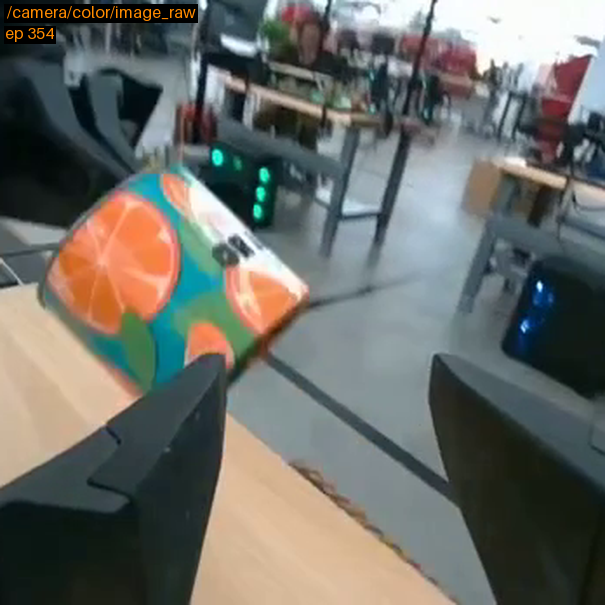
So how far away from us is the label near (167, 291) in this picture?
151 mm

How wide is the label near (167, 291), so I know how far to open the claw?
59 mm

